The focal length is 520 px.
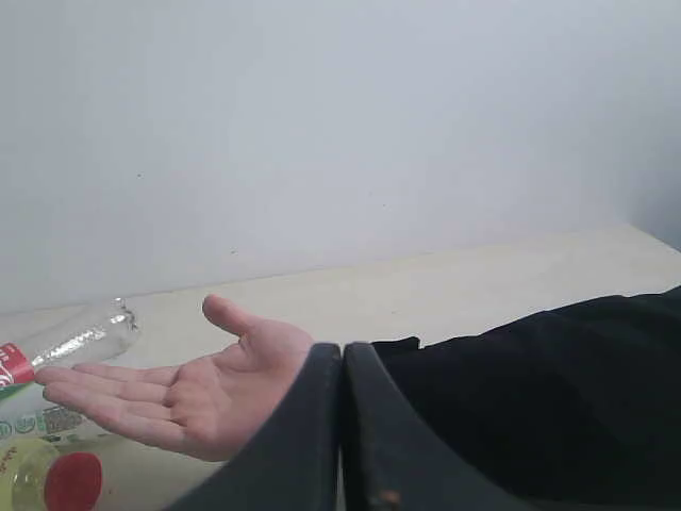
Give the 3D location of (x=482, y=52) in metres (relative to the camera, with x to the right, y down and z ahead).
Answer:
(0.164, -0.208, 0.602)

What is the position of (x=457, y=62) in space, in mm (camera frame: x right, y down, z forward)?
(135, -198, 604)

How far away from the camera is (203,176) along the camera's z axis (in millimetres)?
640

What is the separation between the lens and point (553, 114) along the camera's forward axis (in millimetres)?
637

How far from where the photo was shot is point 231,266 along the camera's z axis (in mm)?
692

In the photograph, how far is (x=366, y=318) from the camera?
570mm

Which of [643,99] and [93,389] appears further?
[643,99]

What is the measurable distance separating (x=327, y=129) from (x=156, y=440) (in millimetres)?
424

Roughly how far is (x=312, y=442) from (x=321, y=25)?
0.566m

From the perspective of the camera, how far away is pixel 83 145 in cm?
61.7

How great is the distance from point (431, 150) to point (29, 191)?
0.488 metres

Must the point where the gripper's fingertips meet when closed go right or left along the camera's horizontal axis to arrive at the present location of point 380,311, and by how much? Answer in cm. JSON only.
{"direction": "right", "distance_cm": 4.4}

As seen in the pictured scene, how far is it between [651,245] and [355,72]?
16.38 inches

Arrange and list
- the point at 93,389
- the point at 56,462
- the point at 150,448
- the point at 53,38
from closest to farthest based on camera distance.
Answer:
1. the point at 93,389
2. the point at 56,462
3. the point at 150,448
4. the point at 53,38

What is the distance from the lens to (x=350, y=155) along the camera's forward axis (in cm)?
64.1

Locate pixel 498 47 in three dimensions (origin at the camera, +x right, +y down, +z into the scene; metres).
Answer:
(0.181, -0.213, 0.601)

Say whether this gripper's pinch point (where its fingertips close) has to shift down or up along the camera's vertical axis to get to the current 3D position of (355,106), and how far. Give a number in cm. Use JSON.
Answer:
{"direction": "up", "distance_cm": 18.4}

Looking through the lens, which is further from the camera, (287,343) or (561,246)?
(561,246)

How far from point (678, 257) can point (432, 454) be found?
2.164 feet

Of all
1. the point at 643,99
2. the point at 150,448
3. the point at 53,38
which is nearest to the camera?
the point at 150,448

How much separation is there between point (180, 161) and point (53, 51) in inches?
6.76

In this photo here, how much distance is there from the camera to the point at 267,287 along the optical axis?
2.190 ft

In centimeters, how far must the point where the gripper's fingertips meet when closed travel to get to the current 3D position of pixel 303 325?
46.0

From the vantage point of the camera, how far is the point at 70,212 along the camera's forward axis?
2.129 feet

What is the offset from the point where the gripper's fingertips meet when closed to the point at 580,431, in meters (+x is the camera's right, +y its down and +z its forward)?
(0.098, 0.047, 0.098)

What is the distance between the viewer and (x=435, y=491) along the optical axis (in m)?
0.064
